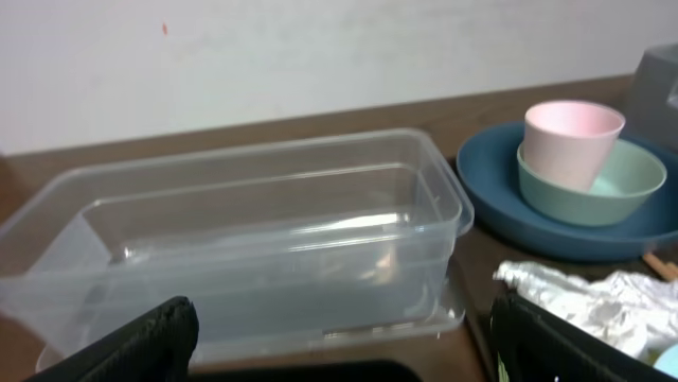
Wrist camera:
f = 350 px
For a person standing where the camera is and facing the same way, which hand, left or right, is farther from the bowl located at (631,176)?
left
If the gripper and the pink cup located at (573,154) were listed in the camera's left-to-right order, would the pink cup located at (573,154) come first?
no
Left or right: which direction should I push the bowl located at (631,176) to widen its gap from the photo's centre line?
right
